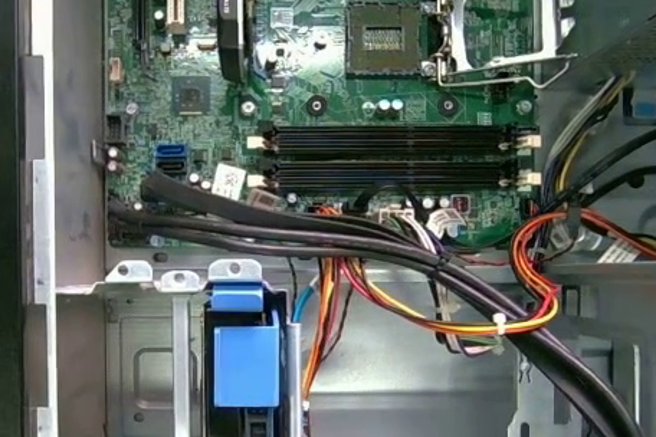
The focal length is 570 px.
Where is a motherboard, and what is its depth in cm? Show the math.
Position in the image: (274, 82)
Edges: (107, 88), (533, 88)
Size in the image = 533 − 107 = 426 px
True size ≈ 24.2 cm
Depth = focal length × true size / size in the image = 570 × 24.2 / 426 = 32.4 cm
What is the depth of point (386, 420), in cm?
34.1
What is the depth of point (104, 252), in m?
0.325
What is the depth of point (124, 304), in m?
0.339
